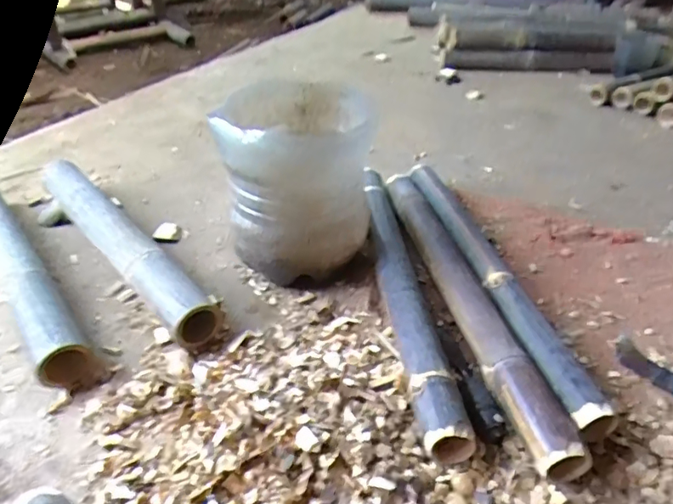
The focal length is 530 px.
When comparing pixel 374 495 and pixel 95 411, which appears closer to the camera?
pixel 374 495

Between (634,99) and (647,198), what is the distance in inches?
13.65

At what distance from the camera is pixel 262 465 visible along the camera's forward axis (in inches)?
23.53

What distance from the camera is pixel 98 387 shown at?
2.344 ft

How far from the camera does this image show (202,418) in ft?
2.189

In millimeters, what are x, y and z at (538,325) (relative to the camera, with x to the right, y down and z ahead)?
(265, 97, 701)

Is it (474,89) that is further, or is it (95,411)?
(474,89)

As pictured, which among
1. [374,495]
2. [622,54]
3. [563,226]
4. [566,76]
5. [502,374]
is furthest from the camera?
[566,76]

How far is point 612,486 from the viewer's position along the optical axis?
597 millimetres

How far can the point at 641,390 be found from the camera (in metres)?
0.689

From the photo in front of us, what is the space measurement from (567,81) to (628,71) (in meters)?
0.155

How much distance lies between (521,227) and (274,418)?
605 millimetres

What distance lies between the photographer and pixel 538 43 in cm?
144.9

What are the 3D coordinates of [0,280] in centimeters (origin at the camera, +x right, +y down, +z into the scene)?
(-52.0, 4.4, 82.5)

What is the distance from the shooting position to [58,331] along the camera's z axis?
711 millimetres

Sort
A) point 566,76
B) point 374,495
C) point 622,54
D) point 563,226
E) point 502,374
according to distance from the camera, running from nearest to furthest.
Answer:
point 374,495 → point 502,374 → point 563,226 → point 622,54 → point 566,76

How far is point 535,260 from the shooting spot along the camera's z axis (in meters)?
0.908

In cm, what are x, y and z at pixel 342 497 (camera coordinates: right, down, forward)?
(0.6, 26.8, 58.0)

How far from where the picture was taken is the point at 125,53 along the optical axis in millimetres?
2495

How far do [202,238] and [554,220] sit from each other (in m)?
0.663

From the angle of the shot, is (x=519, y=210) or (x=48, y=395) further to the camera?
(x=519, y=210)

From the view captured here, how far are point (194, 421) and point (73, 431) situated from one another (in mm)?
149

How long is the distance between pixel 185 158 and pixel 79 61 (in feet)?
4.276
